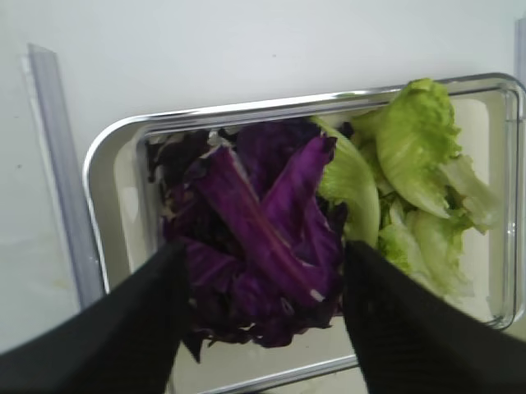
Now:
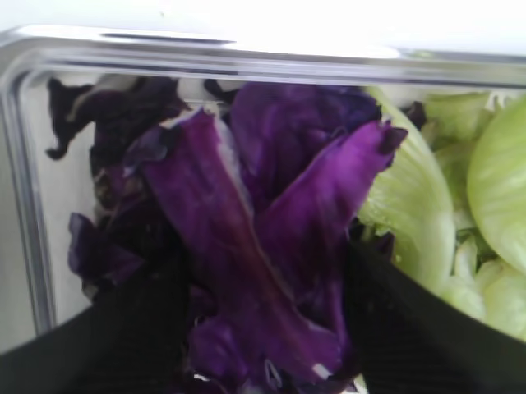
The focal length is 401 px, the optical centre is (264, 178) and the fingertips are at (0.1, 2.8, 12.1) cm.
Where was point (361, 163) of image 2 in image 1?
[314, 160]
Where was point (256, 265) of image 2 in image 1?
[265, 229]
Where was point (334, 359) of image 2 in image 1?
[323, 286]
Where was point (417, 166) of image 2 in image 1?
[349, 157]
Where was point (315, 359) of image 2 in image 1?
[310, 286]
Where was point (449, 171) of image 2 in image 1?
[372, 159]
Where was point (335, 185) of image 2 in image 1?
[302, 175]
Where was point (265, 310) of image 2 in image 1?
[274, 256]
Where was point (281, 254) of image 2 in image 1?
[278, 221]
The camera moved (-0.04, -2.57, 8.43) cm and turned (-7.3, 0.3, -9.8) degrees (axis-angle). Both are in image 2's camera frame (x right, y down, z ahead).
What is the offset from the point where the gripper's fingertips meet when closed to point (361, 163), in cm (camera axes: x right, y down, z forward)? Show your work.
Match in image 1: (314, 160)
Lens distortion: small
Without the rotation = (314, 160) rotated by (7.3, -0.3, 9.8) degrees = (319, 117)
Disparity in y = 117 - 163 = -46 px
Pixels from centre = 117 - 178 = -61 px
Depth = (focal length × move down - pixels from centre × move ahead) / disparity = (401 × (-2.57) - (-61) × 8.43) / (-46) = (-1030.57 - (-514.23)) / (-46) = -516.34 / (-46) = 11.2 cm
Right of the camera = (x - centre x) × depth / focal length = (361 - 264) × 11.2 / 401 = 2.7 cm
Down from the camera = (y - centre y) × depth / focal length = (163 - 178) × 11.2 / 401 = -0.4 cm
Offset = (right, down, depth) - fingertips = (2.7, -0.4, 11.2) - (0.1, 2.8, 12.1) = (2.6, -3.2, -0.9) cm
Would closing now pinch that exact spot? no
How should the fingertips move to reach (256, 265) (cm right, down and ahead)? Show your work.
Match in image 1: (265, 229)
Lens distortion: small
Without the rotation = (265, 229) rotated by (7.3, -0.3, 9.8) degrees = (259, 177)
Disparity in y = 177 - 265 = -88 px
Pixels from centre = 177 - 178 = -1 px
Depth = (focal length × move down - pixels from centre × move ahead) / disparity = (401 × (-2.57) - (-1) × 8.43) / (-88) = (-1030.57 - (-8.43)) / (-88) = -1022.14 / (-88) = 11.6 cm
Right of the camera = (x - centre x) × depth / focal length = (256 - 264) × 11.6 / 401 = -0.2 cm
Down from the camera = (y - centre y) × depth / focal length = (265 - 178) × 11.6 / 401 = 2.5 cm
Offset = (right, down, depth) - fingertips = (-0.2, 2.5, 11.6) - (0.1, 2.8, 12.1) = (-0.3, -0.3, -0.5) cm
Would closing now pinch that exact spot? yes
